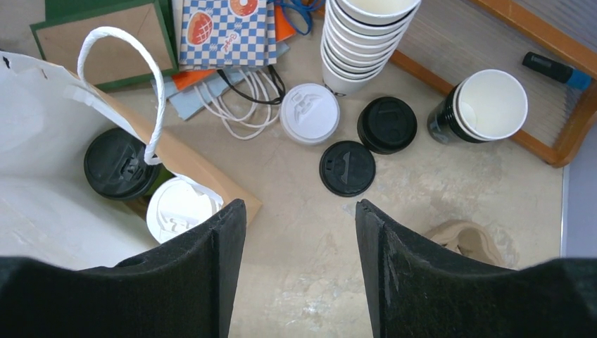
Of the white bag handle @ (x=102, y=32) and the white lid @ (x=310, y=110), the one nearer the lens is the white bag handle.
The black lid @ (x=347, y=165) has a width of 3.5 inches.
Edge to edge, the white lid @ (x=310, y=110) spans 3.5 inches.
